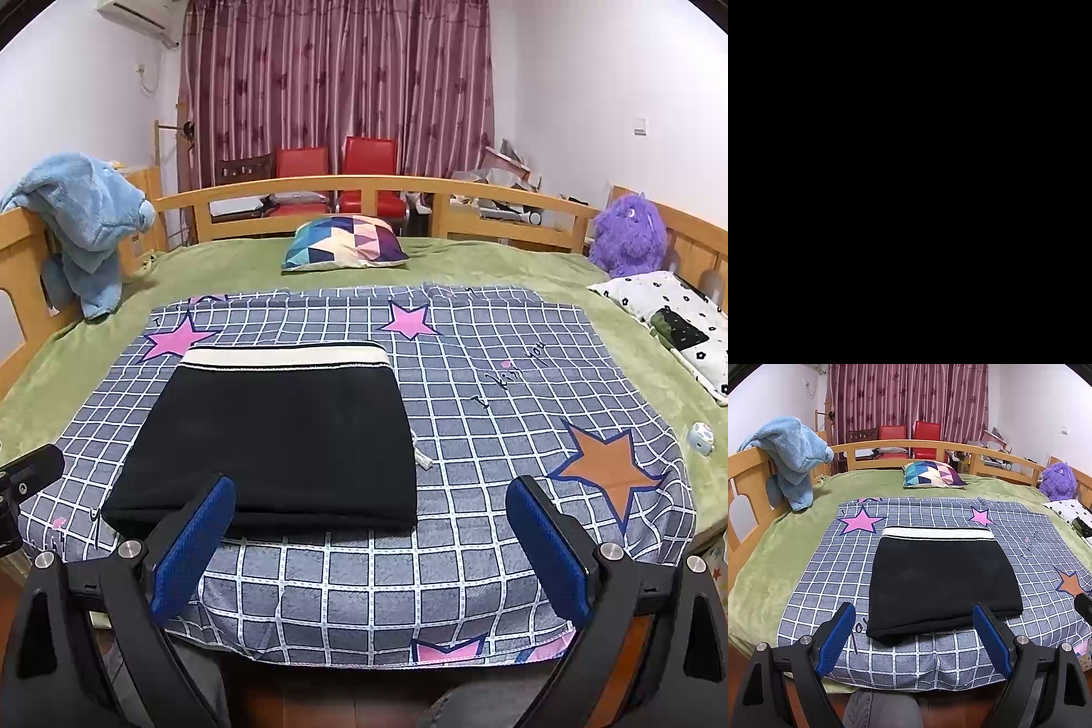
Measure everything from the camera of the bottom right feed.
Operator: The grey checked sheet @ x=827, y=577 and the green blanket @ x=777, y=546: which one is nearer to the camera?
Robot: The grey checked sheet.
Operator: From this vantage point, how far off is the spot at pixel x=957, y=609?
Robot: Roughly 11.2 inches.
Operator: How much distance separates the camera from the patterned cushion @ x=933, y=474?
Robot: Roughly 36.8 inches.
